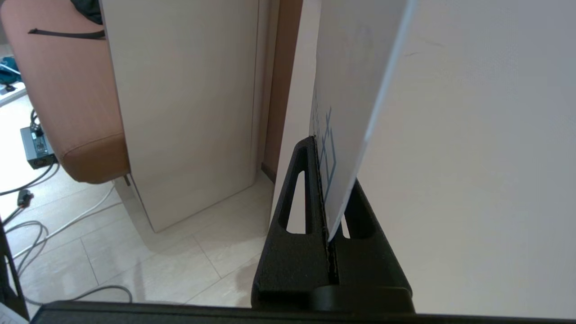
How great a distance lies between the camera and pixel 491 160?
0.34m

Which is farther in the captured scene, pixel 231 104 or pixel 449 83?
pixel 231 104

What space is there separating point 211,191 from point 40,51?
0.70 metres

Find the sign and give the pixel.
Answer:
(355,89)

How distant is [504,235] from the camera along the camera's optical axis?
1.265 ft

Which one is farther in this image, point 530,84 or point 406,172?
point 406,172

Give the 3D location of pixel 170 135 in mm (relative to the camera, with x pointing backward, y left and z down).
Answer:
(-793, 325, -79)

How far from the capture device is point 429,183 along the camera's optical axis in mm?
418

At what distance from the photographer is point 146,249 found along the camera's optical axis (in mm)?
971

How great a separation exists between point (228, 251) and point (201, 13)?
0.72m

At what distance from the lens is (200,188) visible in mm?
1007

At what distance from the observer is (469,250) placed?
435mm

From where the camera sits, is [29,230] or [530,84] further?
[29,230]

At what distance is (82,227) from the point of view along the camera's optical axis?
1006 mm

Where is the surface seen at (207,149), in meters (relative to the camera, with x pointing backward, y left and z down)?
(-0.915, 0.258, -0.045)

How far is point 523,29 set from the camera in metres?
0.27

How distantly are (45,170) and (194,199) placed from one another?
64.9cm

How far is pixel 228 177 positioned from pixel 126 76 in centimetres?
51.8
